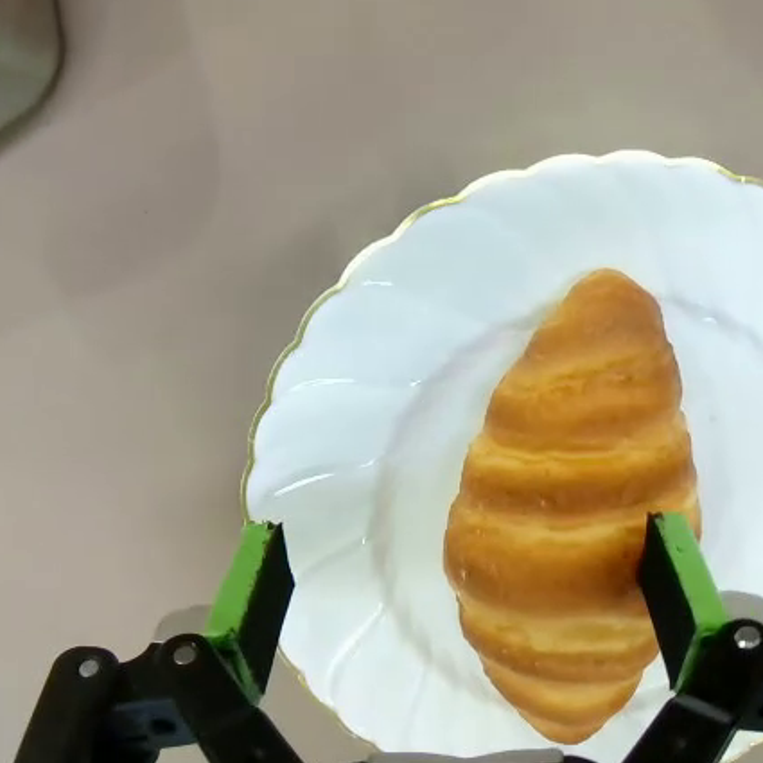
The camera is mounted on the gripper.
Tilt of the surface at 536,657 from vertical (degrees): 66
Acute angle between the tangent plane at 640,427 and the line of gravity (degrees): 69
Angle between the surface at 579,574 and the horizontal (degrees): 14
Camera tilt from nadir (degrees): 15
